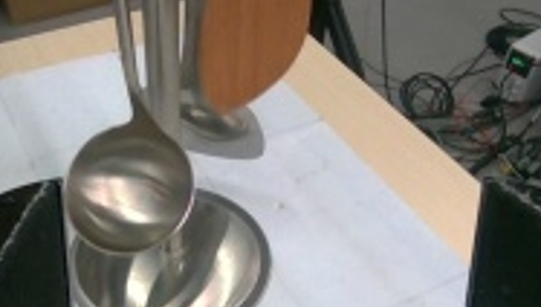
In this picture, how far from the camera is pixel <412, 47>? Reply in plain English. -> Looks like 194.6 centimeters.
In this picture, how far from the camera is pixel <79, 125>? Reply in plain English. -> Looks like 56.1 centimeters.
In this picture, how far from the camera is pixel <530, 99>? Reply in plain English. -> Looks like 171.7 centimeters.
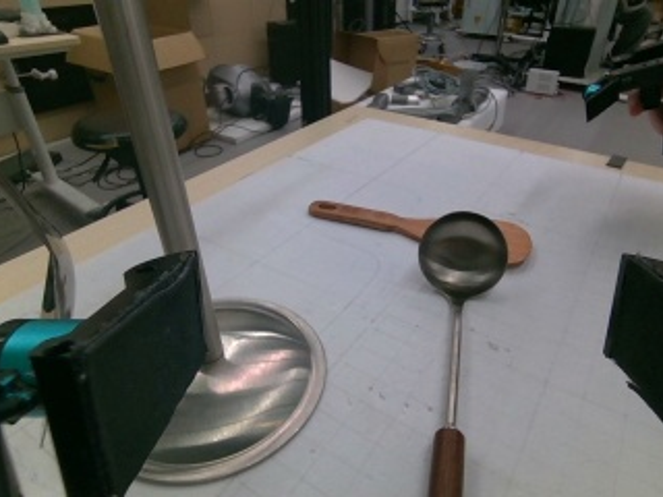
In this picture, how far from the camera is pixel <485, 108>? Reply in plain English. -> Looks like 216.7 centimeters.
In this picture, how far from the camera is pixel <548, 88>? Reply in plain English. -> Looks like 307.4 centimeters.
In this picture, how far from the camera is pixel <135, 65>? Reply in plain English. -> Looks like 19.1 centimeters.
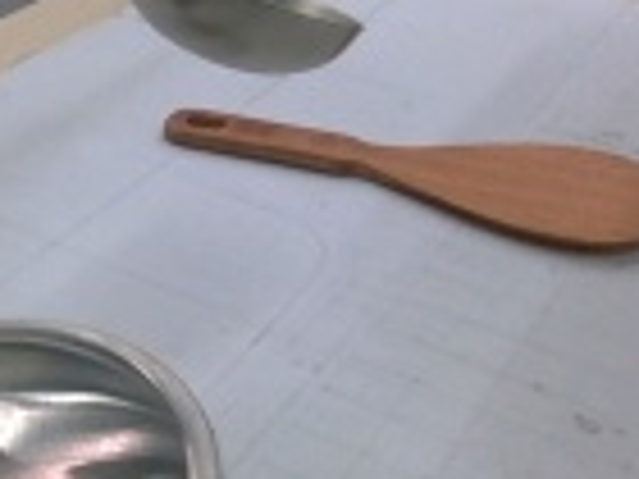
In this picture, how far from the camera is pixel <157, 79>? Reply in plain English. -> Looks like 51.9 centimeters.
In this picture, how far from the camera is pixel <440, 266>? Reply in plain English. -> Looks like 39.3 centimeters.
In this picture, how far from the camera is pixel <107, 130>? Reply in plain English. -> Looks like 47.3 centimeters.
